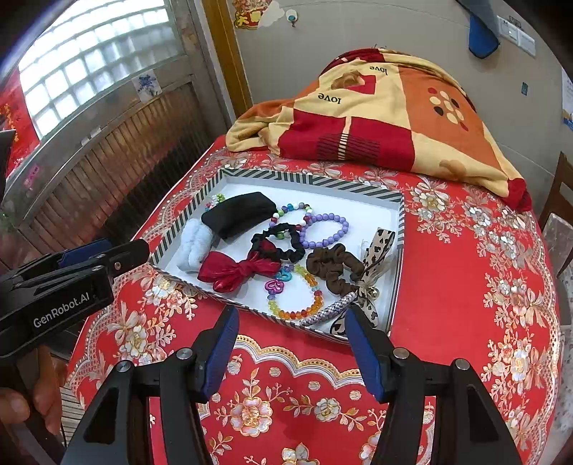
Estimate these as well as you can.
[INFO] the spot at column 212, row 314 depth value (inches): 10.4
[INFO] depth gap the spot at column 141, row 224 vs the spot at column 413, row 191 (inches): 6.2
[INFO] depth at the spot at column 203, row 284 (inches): 11.4
